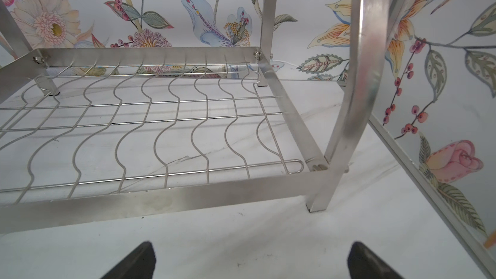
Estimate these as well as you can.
(1) From the fingertips, how far forward (along the gripper axis) is the dish rack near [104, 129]? Tell me briefly.
Solution: 18.7 centimetres forward.
(2) Side offset from my fingertips to the dish rack? Answer in a sentence.
Solution: It's 19.5 centimetres to the left.
